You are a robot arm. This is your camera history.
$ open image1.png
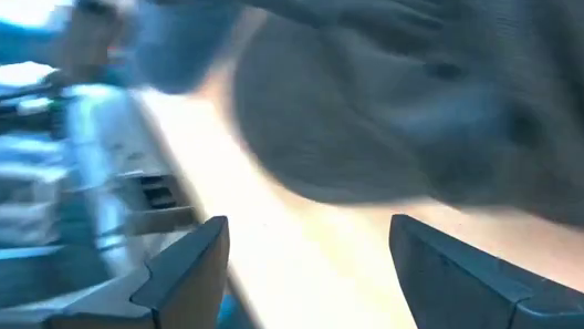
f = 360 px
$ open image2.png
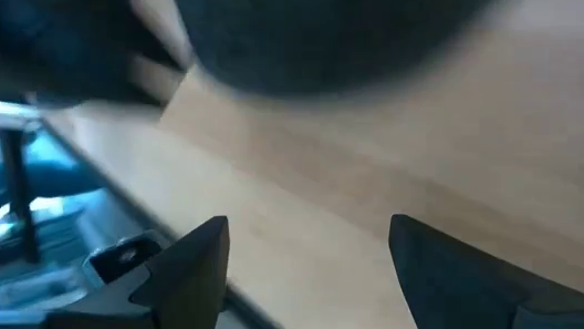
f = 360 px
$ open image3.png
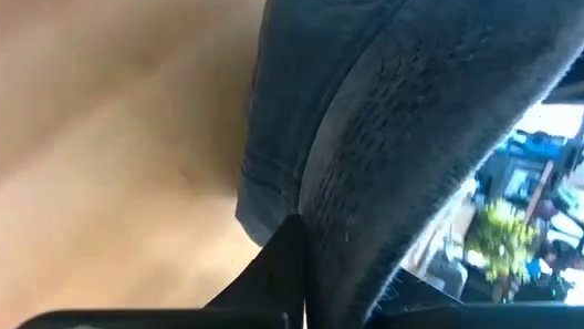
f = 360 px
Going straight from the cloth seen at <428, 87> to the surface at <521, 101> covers 19 millimeters.
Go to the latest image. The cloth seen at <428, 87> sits 78 millimeters from the camera.
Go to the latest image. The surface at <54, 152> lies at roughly 164 millimeters from the camera.
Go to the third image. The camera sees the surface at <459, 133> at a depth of 67 millimeters.
